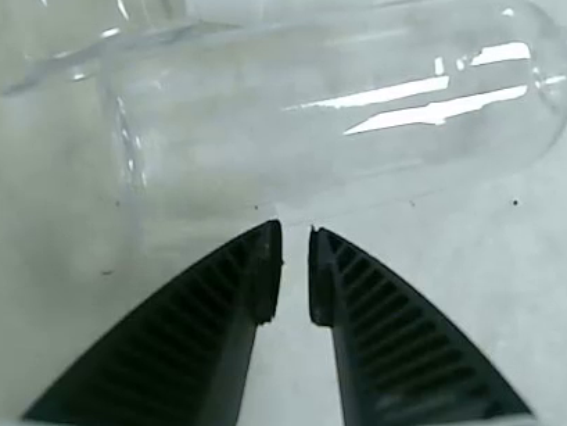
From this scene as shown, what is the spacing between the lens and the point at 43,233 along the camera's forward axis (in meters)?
0.158

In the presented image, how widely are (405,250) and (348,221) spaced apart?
0.018 metres

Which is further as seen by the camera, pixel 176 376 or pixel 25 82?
pixel 25 82

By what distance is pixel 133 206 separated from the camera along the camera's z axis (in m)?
0.162

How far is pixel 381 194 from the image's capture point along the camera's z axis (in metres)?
0.178

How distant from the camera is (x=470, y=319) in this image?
17.4 centimetres

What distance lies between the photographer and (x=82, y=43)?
6.40 inches

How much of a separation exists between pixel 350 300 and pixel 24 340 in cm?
8.2

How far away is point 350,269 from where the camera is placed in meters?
0.126

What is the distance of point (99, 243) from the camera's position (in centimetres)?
16.0

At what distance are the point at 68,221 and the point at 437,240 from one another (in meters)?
0.098

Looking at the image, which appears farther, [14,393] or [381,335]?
[14,393]

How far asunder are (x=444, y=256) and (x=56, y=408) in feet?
0.371

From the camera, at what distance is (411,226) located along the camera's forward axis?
175mm

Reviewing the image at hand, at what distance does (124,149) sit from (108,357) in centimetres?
7.2

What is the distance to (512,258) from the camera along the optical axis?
0.577ft

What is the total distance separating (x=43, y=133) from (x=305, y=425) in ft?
0.319

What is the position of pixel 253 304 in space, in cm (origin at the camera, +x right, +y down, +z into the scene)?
(-0.6, 1.8, 12.7)

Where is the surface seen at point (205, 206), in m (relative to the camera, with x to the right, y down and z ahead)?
(-0.020, -0.002, 0.166)

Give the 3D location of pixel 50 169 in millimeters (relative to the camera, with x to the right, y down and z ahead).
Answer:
(-58, -11, 161)

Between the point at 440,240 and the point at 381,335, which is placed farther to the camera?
the point at 440,240
